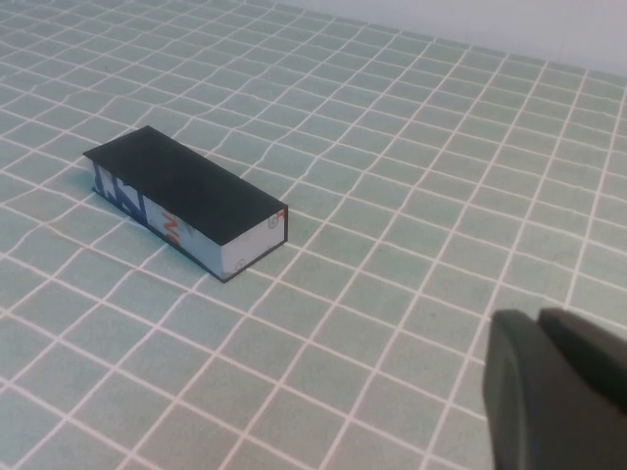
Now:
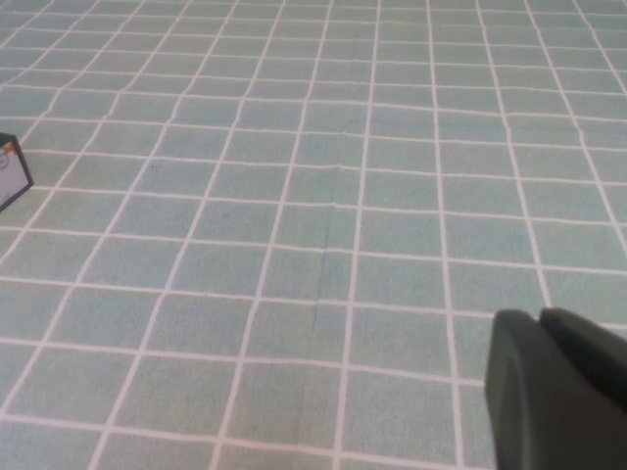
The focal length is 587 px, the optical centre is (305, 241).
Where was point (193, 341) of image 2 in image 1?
[391, 423]
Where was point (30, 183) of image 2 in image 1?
[285, 240]
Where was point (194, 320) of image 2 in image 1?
[395, 405]
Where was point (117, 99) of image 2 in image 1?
[360, 177]
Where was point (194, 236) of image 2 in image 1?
[404, 327]
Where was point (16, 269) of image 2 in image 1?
[267, 314]
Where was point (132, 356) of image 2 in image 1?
[344, 420]
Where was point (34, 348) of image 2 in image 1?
[273, 387]
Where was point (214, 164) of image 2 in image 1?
[430, 262]
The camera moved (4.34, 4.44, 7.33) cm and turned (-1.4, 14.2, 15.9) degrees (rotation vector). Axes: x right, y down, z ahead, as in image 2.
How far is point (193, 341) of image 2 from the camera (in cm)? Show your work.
In image 1: (391, 423)
Lens distortion: small
With the camera's turn undone = (391, 423) rotated by (1.4, -14.2, -15.9) degrees = (290, 395)
Disparity in x = 290 − 193 = 97 px
Pixels from centre = 290 − 305 = -15 px
Depth = (focal length × move right − pixels from centre × move ahead) / disparity = (587 × 4.34 − (-15) × 7.33) / 97 = (2547.58 − (-109.95)) / 97 = 2657.53 / 97 = 27.4 cm
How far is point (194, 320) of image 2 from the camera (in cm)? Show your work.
In image 1: (395, 405)
Lens distortion: small
With the camera's turn undone = (395, 405) rotated by (1.4, -14.2, -15.9) degrees = (289, 377)
Disparity in x = 289 − 194 = 95 px
Pixels from centre = 289 − 305 = -16 px
Depth = (focal length × move right − pixels from centre × move ahead) / disparity = (587 × 4.34 − (-16) × 7.33) / 95 = (2547.58 − (-117.28)) / 95 = 2664.86 / 95 = 28.1 cm
